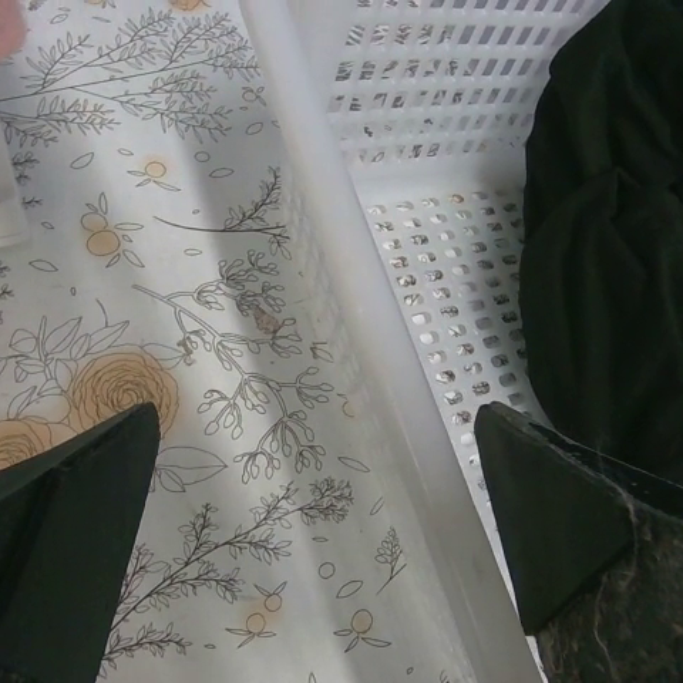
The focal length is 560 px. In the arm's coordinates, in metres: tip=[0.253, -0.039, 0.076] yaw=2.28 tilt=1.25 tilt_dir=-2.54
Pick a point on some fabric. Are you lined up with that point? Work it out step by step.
Fabric: pixel (646, 298)
Spot straight below the gripper: (318, 417)
Offset right in the image ~ 0.128 m
Offset up in the image ~ 0.054 m
Image right, in the arm's axes = (cos(yaw), sin(yaw)) = (cos(2.28), sin(2.28)) = (-0.651, 0.759)
Image up, in the arm's axes = (-sin(yaw), cos(yaw)) = (-0.759, -0.651)
Move = offset right * image right + offset up * image up = 0.128 * (-0.651, 0.759) + 0.054 * (-0.759, -0.651) = (-0.124, 0.062) m
Goal = tip + move = (0.253, -0.039) + (-0.124, 0.062) = (0.129, 0.023) m
Length of the move = sqrt((-0.124)**2 + 0.062**2) = 0.139 m
Lined up (within 0.02 m)? 0.139 >= 0.02, so no
